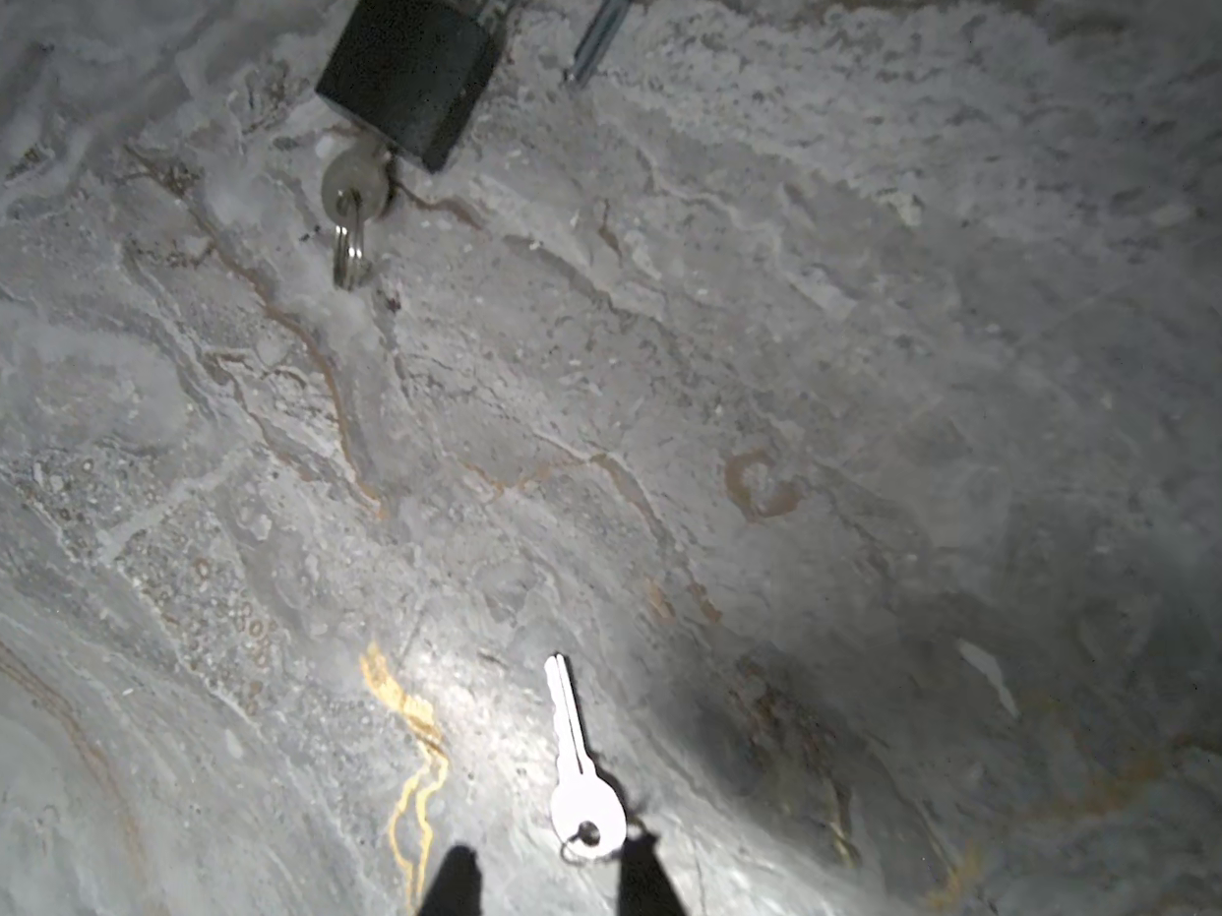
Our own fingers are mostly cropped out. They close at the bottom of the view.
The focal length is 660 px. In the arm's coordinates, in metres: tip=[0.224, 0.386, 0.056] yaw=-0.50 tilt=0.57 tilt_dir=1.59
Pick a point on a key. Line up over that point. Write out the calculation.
Key: pixel (584, 803)
Where the gripper would land: (608, 767)
Offset right in the image ≈ -0.005 m
Offset up in the image ≈ -0.008 m
Image right, in the arm's axes = (cos(yaw), sin(yaw)) = (cos(-0.50), sin(-0.50)) = (0.878, -0.479)
Image up, in the arm's axes = (-sin(yaw), cos(yaw)) = (0.479, 0.878)
Move = offset right × image right + offset up × image up = -0.005 × (0.878, -0.479) + (-0.008) × (0.479, 0.878) = (-0.008, -0.005) m
Goal = tip + move = (0.224, 0.386) + (-0.008, -0.005) = (0.216, 0.381) m
Distance to move = √((-0.008)² + (-0.005)²) = 0.009 m
Lined up before the move (within 0.02 m)? 0.009 < 0.02, so yes
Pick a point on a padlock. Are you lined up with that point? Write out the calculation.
Padlock: pixel (414, 57)
Where the gripper would land: (608, 767)
Offset right in the image ≈ -0.037 m
Offset up in the image ≈ 0.139 m
Image right, in the arm's axes = (cos(yaw), sin(yaw)) = (cos(-0.50), sin(-0.50)) = (0.878, -0.479)
Image up, in the arm's axes = (-sin(yaw), cos(yaw)) = (0.479, 0.878)
Move = offset right × image right + offset up × image up = -0.037 × (0.878, -0.479) + 0.139 × (0.479, 0.878) = (0.034, 0.140) m
Goal = tip + move = (0.224, 0.386) + (0.034, 0.140) = (0.258, 0.526) m
Distance to move = √(0.034² + 0.140²) = 0.144 m
Lined up (within 0.02 m)? 0.144 ≥ 0.02, so no
